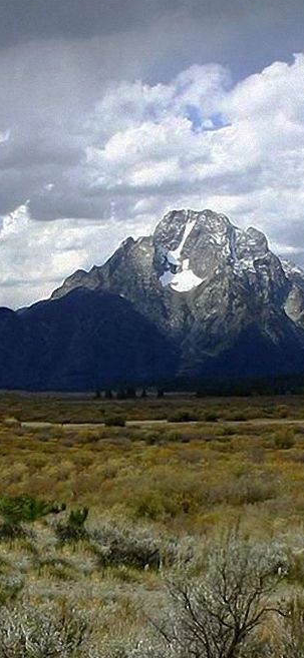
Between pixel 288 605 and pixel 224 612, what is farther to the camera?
pixel 288 605

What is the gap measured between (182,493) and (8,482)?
248 inches

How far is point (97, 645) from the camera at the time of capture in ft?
21.3

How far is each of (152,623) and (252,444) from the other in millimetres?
32057

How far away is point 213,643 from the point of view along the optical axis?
5651 millimetres

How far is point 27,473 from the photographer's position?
2610cm

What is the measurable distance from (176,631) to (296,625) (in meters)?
0.92

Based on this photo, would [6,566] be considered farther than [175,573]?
Yes

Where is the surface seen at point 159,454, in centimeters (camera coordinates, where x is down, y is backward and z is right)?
(469, -3188, 26)

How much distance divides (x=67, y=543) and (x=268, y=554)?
14.7 ft

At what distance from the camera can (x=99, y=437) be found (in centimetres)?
4380

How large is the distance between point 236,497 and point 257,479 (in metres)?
2.23

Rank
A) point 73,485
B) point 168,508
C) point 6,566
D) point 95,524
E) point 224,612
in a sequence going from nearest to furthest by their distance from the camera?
point 224,612 → point 6,566 → point 95,524 → point 168,508 → point 73,485

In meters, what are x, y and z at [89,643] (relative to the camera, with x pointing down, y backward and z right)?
(2.41, -6.50, -0.47)

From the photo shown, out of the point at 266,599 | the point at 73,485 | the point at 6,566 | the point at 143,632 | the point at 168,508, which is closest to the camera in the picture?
the point at 143,632

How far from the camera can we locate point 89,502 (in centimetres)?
2060

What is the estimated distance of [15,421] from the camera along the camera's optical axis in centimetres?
6186

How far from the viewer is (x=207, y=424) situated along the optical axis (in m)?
56.4

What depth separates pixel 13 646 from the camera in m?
5.74

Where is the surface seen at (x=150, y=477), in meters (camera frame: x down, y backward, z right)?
(4.04, -23.23, -0.03)

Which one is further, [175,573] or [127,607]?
[127,607]

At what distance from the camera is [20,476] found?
25.5 metres

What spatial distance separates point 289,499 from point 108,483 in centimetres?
544
